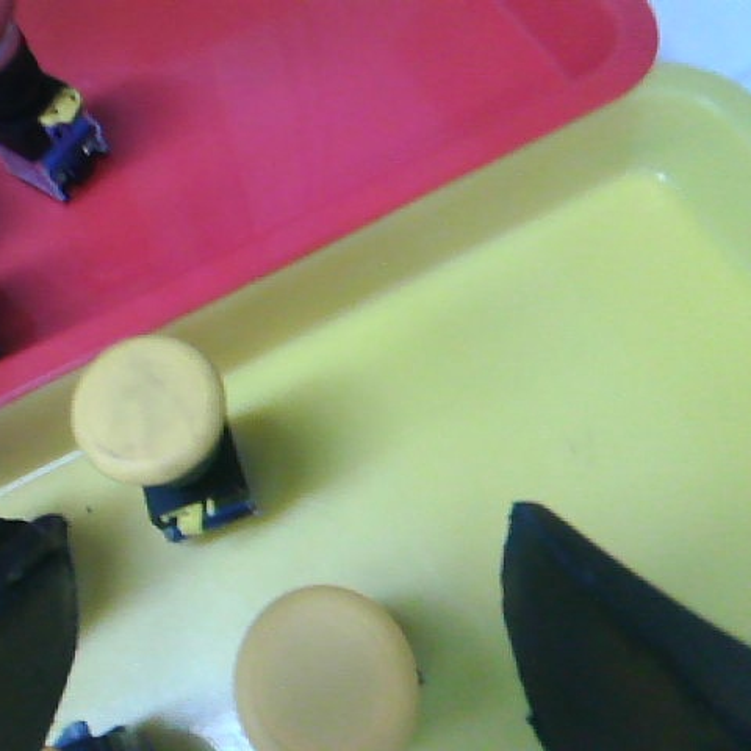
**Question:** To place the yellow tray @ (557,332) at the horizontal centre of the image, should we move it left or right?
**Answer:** Left

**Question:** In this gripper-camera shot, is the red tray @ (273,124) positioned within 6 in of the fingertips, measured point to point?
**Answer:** No

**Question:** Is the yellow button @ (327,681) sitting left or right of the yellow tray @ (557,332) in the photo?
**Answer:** Left

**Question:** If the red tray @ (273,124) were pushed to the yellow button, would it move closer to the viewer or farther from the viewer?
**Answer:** Closer

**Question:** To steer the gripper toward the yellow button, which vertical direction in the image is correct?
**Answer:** Down

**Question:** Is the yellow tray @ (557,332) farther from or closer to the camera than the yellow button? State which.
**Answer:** Farther

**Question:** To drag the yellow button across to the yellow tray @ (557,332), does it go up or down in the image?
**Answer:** Up

